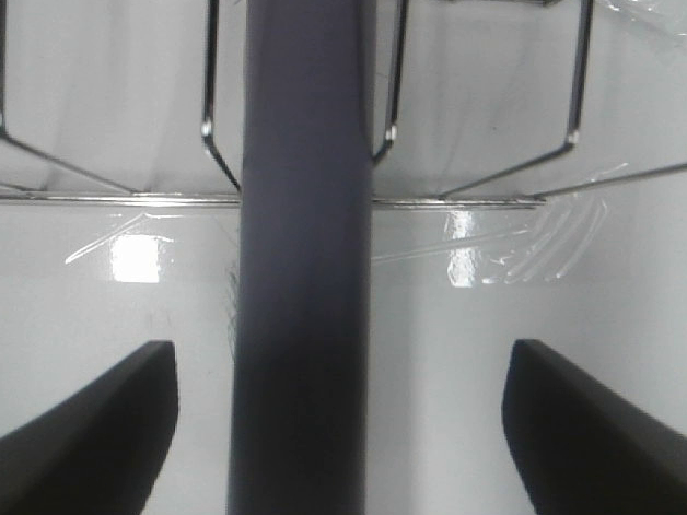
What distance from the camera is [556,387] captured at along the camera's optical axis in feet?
0.32

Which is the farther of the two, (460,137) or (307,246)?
(460,137)

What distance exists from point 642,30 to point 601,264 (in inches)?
3.46

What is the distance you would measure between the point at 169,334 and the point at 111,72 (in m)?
0.10

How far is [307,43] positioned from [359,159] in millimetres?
23

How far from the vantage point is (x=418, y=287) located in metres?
0.21

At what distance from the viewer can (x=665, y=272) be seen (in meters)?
0.21

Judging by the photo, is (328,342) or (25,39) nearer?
(328,342)

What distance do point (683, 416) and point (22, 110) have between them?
10.71 inches

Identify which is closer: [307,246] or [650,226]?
[307,246]

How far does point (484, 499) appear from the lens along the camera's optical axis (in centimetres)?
21.8

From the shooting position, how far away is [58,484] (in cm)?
7.2

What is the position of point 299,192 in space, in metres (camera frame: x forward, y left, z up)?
(0.102, 0.008, 0.012)

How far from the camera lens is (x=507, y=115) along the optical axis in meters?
0.20

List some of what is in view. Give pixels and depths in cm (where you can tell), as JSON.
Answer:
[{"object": "clear plastic sheet", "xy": [516, 242]}, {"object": "brush handle", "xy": [305, 269], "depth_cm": 10.3}]

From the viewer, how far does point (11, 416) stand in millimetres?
203

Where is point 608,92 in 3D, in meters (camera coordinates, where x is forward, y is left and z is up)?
(0.204, -0.099, 0.061)

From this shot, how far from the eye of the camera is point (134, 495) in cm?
9.9
